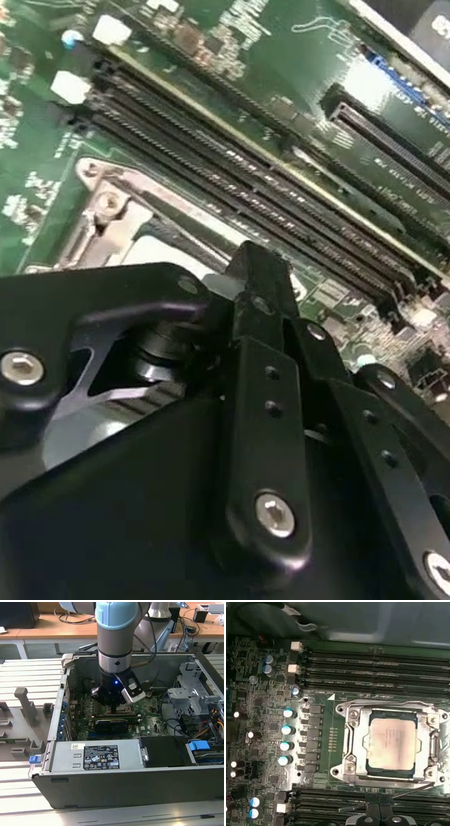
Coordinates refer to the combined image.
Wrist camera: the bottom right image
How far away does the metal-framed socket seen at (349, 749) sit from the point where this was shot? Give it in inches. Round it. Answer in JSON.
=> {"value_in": 8}
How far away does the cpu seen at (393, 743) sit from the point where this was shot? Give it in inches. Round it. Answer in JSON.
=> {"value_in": 8}
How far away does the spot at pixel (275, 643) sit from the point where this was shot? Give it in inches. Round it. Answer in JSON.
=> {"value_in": 9}
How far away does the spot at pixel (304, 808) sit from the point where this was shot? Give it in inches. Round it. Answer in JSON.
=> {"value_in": 8}
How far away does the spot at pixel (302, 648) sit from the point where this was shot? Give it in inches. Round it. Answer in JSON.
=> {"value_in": 8}
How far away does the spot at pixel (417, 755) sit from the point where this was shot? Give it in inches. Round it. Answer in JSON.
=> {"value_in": 7}
